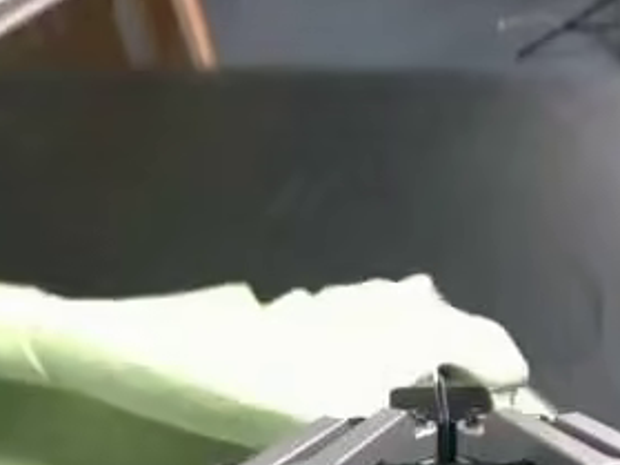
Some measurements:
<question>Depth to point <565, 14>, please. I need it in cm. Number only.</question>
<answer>260.0</answer>
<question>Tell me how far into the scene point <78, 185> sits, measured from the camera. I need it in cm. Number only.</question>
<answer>50.9</answer>
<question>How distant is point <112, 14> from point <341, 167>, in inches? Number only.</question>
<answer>36.5</answer>
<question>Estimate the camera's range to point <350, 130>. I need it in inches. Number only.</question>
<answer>19.9</answer>
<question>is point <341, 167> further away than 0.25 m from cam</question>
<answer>Yes</answer>
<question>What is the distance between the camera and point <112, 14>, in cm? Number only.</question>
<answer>126.8</answer>
